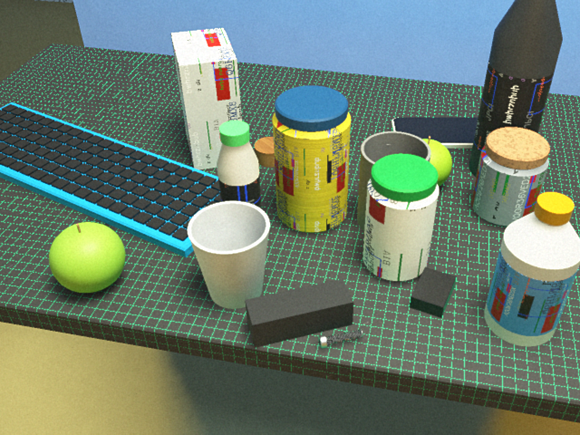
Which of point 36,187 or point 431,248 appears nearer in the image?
point 431,248

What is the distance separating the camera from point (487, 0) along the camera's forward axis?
101.6 cm

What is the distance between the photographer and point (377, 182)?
58.7 cm

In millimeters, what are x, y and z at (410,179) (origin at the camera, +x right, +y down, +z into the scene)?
(116, -36, 586)

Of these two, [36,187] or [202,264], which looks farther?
[36,187]

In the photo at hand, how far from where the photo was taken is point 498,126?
73.1 centimetres

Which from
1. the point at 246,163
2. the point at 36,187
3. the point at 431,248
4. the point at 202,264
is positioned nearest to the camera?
the point at 202,264

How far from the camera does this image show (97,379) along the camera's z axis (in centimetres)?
158.0

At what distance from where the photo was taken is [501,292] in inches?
22.13

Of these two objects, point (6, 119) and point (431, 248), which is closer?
point (431, 248)

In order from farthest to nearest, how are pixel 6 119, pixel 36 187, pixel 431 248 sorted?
1. pixel 6 119
2. pixel 36 187
3. pixel 431 248

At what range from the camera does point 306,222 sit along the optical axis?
700 millimetres

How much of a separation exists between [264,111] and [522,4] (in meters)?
0.412

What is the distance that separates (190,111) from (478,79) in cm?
58.7

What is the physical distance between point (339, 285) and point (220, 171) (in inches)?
6.78

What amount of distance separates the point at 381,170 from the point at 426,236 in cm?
8.2

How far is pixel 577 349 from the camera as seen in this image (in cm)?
57.4

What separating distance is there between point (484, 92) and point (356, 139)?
200 millimetres

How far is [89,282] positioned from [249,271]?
161 mm

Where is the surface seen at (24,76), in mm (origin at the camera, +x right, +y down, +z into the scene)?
(-437, -232, 1043)

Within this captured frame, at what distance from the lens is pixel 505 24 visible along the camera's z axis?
67.6 cm

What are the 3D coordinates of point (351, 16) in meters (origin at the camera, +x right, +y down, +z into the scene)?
(0.109, -0.357, 1.093)

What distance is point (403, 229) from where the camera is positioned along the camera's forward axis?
599 millimetres
